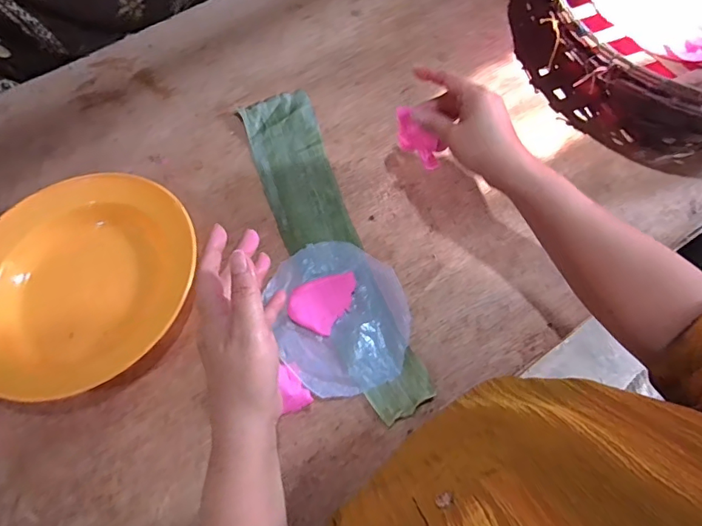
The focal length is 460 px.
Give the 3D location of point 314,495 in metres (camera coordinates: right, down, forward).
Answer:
(-0.027, 0.188, 0.405)

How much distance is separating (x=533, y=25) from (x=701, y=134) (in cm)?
23.2

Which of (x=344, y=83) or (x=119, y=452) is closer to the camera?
(x=119, y=452)

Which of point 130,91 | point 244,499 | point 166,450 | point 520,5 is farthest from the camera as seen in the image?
point 130,91

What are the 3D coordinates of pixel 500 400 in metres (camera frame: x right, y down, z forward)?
(0.109, 0.097, 0.333)

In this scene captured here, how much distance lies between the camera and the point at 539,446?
28.3cm

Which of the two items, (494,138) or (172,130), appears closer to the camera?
(494,138)

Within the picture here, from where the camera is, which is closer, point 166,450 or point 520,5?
point 166,450

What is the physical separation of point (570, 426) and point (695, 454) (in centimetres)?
6.4

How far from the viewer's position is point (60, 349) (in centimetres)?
47.0

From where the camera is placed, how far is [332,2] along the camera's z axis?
61.5 centimetres

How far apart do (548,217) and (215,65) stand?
473mm

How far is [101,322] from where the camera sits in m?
0.48

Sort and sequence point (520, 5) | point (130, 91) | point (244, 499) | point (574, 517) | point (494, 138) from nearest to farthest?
point (574, 517), point (244, 499), point (494, 138), point (520, 5), point (130, 91)

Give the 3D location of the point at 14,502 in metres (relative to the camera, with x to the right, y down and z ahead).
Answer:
(-0.273, 0.194, 0.434)

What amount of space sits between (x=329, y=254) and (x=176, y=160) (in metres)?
0.23

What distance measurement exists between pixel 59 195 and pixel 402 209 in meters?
0.35

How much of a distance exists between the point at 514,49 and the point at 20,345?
0.63 meters

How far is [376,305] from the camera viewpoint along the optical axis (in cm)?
45.3

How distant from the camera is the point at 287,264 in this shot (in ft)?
1.58

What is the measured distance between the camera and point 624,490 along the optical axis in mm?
227

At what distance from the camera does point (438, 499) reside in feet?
0.96

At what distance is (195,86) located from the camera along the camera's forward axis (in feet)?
1.96
